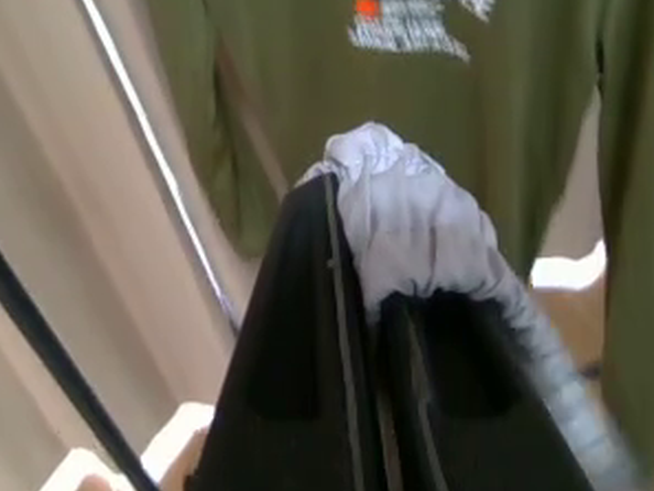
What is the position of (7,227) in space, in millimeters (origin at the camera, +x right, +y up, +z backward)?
(-343, 19, -755)

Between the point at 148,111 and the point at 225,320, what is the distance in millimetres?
327

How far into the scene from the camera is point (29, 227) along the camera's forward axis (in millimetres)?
765

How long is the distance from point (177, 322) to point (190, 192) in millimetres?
200

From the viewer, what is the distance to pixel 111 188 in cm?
75.8

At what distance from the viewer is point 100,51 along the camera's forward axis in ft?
2.177

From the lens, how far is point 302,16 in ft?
1.843

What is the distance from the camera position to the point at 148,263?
835 mm

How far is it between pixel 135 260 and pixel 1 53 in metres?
0.280

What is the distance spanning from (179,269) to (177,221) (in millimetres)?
73

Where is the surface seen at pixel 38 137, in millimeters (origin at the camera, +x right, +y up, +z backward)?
(-288, 108, -702)

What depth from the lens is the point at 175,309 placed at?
0.891 meters

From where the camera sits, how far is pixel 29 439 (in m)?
0.968

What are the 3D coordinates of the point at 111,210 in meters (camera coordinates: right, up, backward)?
(-0.236, 0.039, -0.775)

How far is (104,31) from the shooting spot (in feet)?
2.142

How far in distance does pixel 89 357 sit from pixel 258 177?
0.358 meters

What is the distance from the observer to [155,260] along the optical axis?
0.836 meters

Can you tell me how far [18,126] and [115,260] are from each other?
0.646ft
